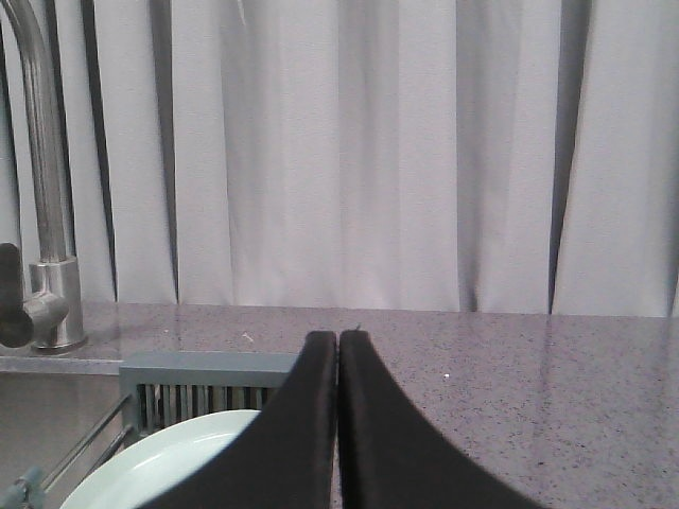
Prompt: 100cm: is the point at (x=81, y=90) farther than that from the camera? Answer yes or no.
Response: No

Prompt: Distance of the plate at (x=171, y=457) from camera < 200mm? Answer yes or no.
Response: No

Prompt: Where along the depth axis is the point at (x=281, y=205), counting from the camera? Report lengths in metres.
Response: 0.660m

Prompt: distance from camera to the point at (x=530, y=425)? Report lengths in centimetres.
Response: 40.7cm

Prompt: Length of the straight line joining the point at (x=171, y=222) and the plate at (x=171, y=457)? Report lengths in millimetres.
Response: 315mm

